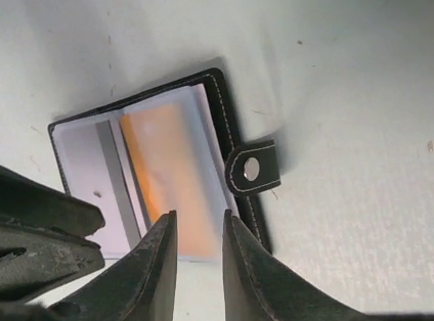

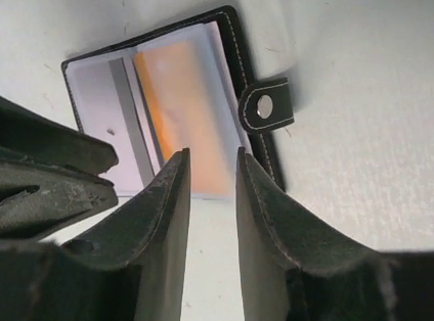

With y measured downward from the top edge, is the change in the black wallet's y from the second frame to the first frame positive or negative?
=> positive
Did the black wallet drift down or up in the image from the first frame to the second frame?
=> up
